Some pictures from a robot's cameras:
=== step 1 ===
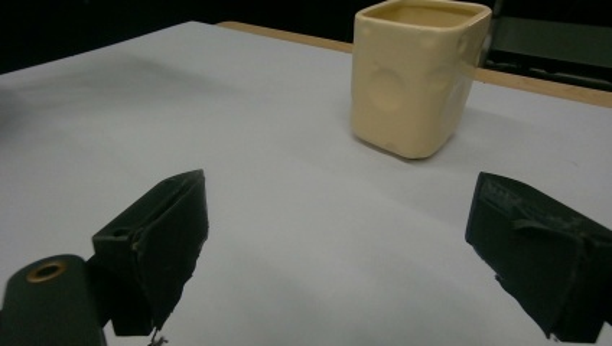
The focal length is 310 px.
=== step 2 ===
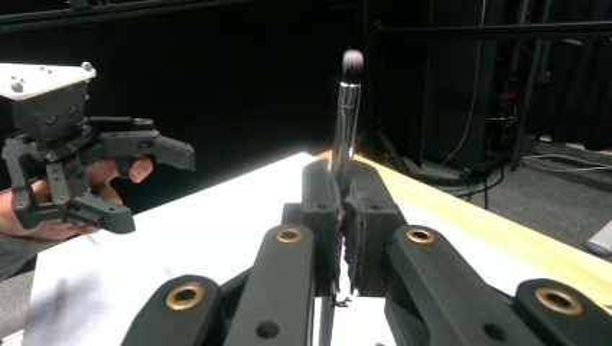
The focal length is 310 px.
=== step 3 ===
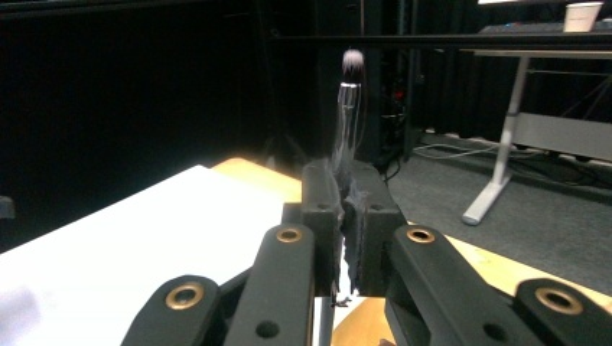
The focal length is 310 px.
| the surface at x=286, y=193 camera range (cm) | 59.4 |
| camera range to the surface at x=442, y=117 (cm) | 208.9 |
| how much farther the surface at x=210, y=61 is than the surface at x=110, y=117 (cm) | 27.5 |
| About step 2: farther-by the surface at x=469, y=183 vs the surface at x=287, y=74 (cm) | 25.1 |
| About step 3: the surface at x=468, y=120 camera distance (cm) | 198.0 |
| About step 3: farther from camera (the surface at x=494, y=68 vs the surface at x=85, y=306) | surface at x=494, y=68 |
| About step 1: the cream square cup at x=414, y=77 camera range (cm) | 22.0 |
